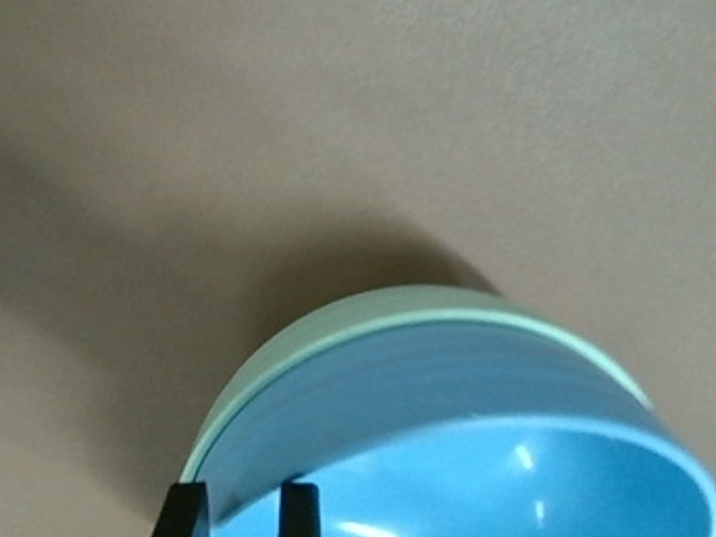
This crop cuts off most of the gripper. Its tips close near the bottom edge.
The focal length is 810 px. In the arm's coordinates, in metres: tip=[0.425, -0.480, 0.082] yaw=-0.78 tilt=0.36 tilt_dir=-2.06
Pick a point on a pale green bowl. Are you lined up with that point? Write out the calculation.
Pale green bowl: at (398, 319)
Spot straight below the gripper: (233, 395)
Gap right in the picture ≈ 0.039 m
Gap up in the picture ≈ 0.027 m
Picture right, in the arm's axes = (cos(yaw), sin(yaw)) = (cos(-0.78), sin(-0.78)) = (0.711, -0.703)
Picture up, in the arm's axes = (-sin(yaw), cos(yaw)) = (0.703, 0.711)
Move = gap right · picture right + gap up · picture up = 0.039 · (0.711, -0.703) + 0.027 · (0.703, 0.711) = (0.047, -0.008) m
New position = tip + move = (0.425, -0.480) + (0.047, -0.008) = (0.472, -0.488) m
Length of the move = √(0.047² + (-0.008)²) = 0.048 m
Lined up (within 0.02 m)? 0.048 ≥ 0.02, so no
